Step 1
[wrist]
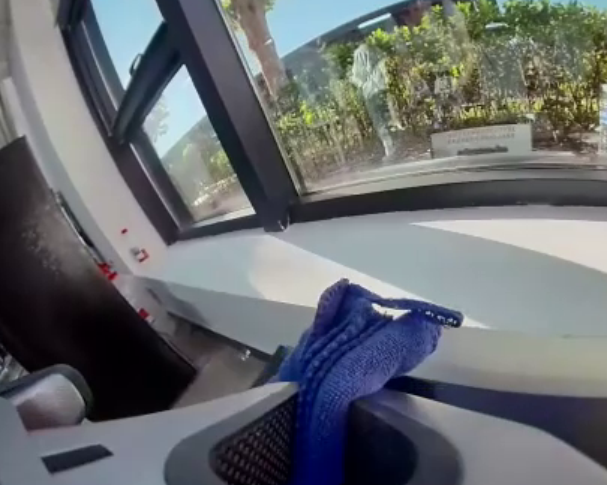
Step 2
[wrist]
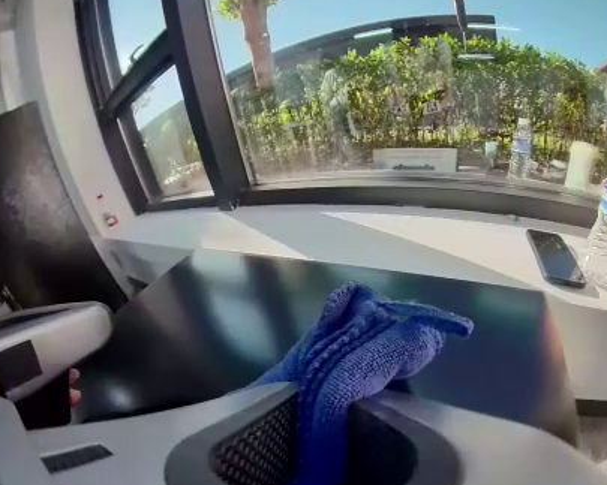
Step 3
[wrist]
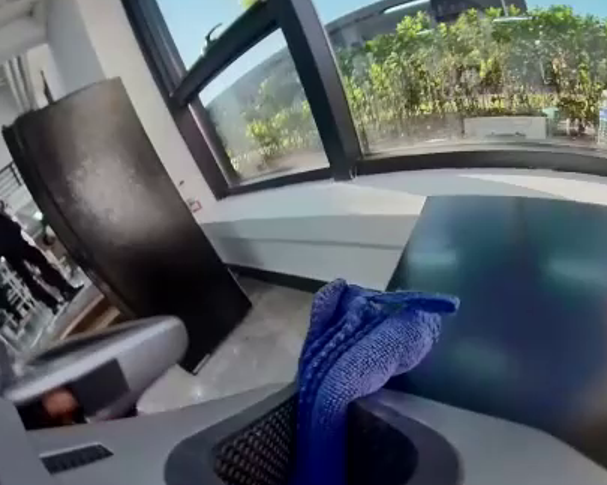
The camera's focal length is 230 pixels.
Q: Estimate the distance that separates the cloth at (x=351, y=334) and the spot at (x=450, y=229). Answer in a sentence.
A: The spot at (x=450, y=229) lies at a distance from the cloth at (x=351, y=334) of about 211 mm.
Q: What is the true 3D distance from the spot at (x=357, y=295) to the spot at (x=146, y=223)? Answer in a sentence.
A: Going straight from the spot at (x=357, y=295) to the spot at (x=146, y=223) covers 821 mm.
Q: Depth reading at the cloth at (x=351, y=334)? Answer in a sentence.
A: In this image, the depth of the cloth at (x=351, y=334) is roughly 91 mm.
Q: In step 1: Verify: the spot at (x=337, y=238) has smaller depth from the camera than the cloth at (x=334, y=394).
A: No.
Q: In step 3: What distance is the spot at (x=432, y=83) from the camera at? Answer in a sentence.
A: The distance between the lens and the spot at (x=432, y=83) is 578 mm.
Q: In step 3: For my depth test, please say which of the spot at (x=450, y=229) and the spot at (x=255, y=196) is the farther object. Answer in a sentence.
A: Of the spot at (x=450, y=229) and the spot at (x=255, y=196), the one farther from the camera is the spot at (x=255, y=196).
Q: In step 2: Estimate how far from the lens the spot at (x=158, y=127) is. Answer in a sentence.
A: Looking through the camera, the spot at (x=158, y=127) is about 1001 mm away.
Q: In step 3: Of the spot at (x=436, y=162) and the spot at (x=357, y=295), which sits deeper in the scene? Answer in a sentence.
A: Of the spot at (x=436, y=162) and the spot at (x=357, y=295), the one farther from the camera is the spot at (x=436, y=162).
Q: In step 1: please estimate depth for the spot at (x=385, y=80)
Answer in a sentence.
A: The range from the camera to the spot at (x=385, y=80) is 432 mm.
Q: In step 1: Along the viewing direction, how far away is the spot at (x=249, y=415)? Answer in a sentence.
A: Along the camera's viewing axis, the spot at (x=249, y=415) is 64 mm out.
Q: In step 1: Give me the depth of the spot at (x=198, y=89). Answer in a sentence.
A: Relative to the camera, the spot at (x=198, y=89) sits at a depth of 510 mm.
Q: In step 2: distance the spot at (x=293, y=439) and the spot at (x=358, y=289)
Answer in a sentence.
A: As the crow flies, the spot at (x=293, y=439) to the spot at (x=358, y=289) is 79 mm.
